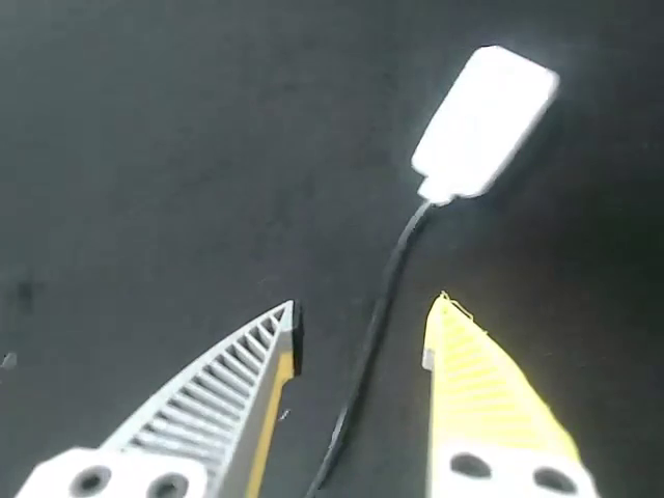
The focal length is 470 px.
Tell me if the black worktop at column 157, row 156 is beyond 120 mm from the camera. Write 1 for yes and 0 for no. 1
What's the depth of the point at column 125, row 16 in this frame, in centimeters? 28.3 cm
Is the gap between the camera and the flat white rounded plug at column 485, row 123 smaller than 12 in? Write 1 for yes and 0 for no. 1
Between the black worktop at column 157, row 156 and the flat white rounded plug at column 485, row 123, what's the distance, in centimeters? 17.6 cm
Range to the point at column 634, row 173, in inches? 7.1 in
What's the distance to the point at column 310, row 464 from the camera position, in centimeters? 21.8 cm
